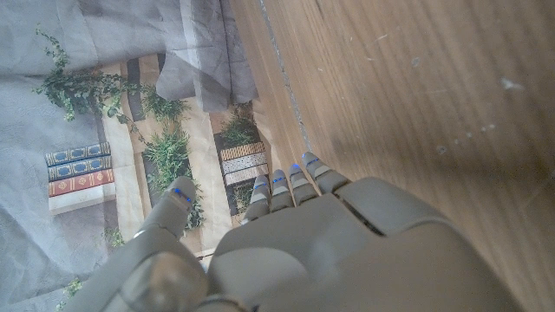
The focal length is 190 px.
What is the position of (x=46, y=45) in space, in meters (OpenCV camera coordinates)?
(-0.598, -0.279, 0.514)

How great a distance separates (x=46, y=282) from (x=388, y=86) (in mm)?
708

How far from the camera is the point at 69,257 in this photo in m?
0.44

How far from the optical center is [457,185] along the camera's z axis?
100mm

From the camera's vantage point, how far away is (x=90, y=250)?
0.45 meters

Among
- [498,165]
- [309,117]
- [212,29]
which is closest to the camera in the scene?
[498,165]

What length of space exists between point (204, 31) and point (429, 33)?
616 mm

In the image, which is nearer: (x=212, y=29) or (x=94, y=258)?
(x=94, y=258)

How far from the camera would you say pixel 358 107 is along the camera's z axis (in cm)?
15.5

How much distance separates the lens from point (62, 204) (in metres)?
0.45

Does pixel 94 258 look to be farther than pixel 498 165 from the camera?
Yes

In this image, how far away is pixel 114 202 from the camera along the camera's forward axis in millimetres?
466

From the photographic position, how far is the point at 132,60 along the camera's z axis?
0.54 meters

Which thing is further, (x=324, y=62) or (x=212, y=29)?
(x=212, y=29)

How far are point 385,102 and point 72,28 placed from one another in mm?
782

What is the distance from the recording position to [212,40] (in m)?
0.56

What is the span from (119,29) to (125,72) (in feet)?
0.41

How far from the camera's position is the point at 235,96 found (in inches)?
21.62

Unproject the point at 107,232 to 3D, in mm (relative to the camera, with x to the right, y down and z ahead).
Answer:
(-387, 155, 453)

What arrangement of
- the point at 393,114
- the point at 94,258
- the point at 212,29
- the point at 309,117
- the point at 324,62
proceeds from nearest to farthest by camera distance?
the point at 393,114 → the point at 324,62 → the point at 309,117 → the point at 94,258 → the point at 212,29

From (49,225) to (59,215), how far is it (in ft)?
0.09

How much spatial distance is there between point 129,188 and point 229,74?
14.99 inches

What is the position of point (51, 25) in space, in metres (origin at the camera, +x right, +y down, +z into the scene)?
(-0.583, -0.326, 0.512)
